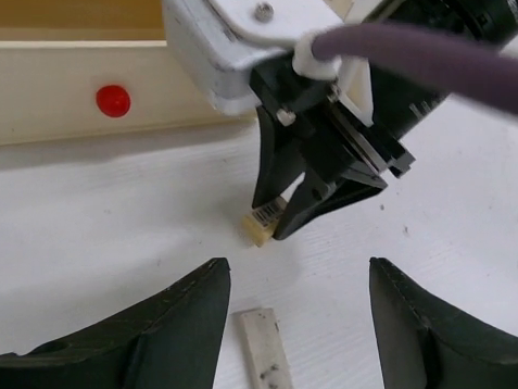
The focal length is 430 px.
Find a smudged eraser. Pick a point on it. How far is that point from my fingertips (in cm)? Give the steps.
Where the fingertips would meet: pixel (295, 266), depth ≈ 14.9 cm
Smudged eraser: pixel (264, 355), depth ≈ 24.8 cm
Forward = object depth − fingertip depth = 24.8 − 14.9 = 9.9 cm
Right of the fingertips ≈ -2.2 cm
Down from the fingertips ≈ 6.3 cm
Total distance = √(forward² + right² + down²) = √(9.9² + (-2.2)² + 6.3²) = 11.9 cm
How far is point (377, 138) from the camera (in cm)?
17.5
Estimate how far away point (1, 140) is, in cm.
25.0
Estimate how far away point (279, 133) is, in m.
0.22
